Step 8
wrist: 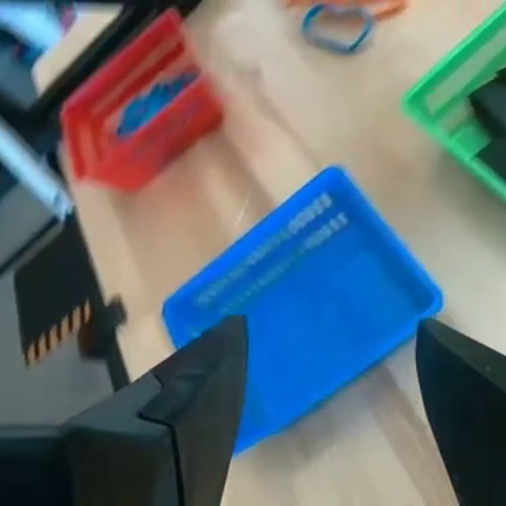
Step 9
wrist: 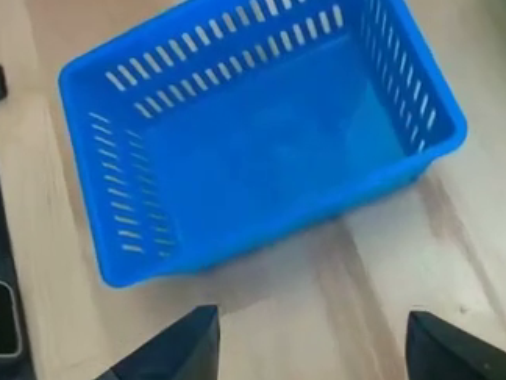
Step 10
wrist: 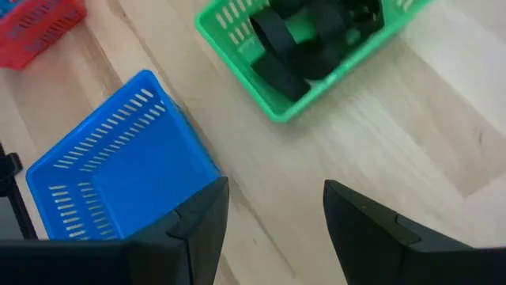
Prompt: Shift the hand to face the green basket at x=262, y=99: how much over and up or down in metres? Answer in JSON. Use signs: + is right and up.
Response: {"right_m": -0.005, "up_m": 0.023}

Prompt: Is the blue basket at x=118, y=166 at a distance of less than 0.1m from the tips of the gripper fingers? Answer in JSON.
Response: {"answer": false}

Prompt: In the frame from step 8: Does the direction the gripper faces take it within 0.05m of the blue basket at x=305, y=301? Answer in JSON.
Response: {"answer": false}

